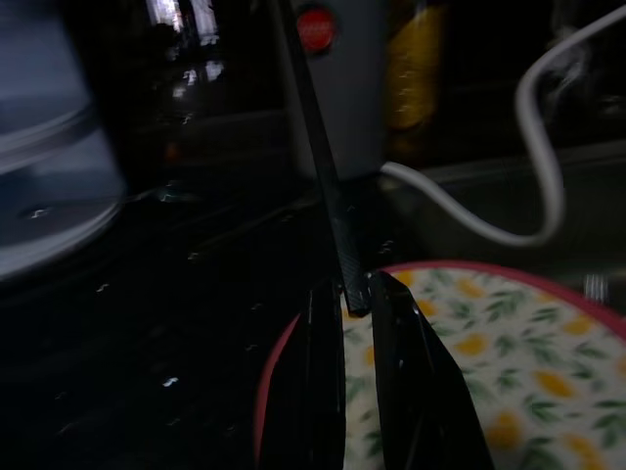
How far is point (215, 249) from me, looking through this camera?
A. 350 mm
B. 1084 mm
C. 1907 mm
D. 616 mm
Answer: A.
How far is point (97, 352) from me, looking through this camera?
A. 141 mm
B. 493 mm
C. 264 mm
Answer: C.
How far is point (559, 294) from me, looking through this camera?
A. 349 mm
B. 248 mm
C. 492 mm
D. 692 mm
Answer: B.
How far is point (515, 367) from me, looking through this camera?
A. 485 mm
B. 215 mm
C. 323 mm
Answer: B.
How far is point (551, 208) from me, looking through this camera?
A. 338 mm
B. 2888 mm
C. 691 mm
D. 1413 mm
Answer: A.
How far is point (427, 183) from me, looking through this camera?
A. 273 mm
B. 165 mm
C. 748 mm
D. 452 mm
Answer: D.
